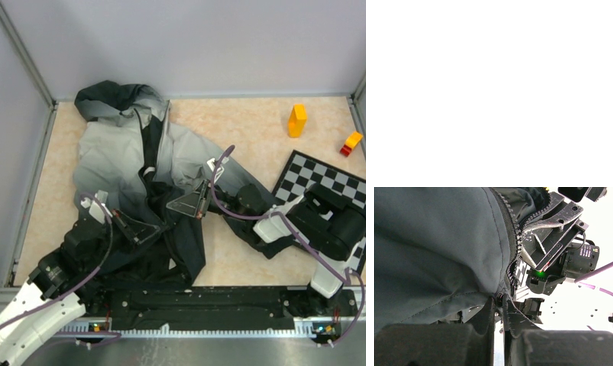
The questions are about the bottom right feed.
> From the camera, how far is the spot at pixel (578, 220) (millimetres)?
around 223 millimetres
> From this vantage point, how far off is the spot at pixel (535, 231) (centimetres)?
around 17.8 centimetres
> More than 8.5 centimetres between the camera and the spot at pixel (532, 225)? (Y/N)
Y
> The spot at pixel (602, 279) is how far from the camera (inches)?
around 13.0 inches
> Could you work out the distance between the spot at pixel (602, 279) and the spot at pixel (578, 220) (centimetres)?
around 17.7 centimetres
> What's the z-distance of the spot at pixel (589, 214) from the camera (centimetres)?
around 71.2 centimetres
